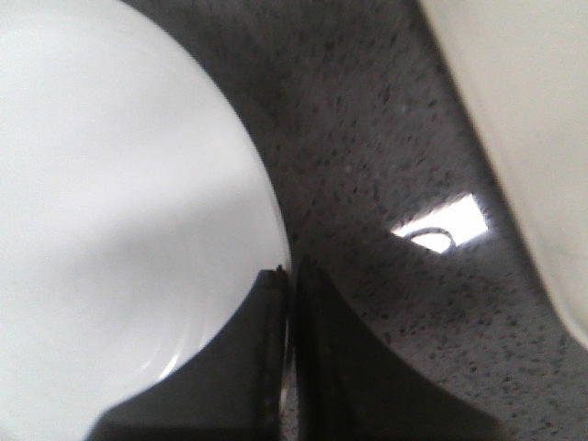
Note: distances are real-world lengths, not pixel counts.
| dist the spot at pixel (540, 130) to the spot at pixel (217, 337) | 0.119 metres |
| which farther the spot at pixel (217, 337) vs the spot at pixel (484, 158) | the spot at pixel (484, 158) |
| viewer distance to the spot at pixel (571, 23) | 0.137 metres |
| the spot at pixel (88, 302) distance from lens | 0.163 metres |
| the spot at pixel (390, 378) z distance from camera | 0.071 metres |
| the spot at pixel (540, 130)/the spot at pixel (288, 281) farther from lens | the spot at pixel (540, 130) |
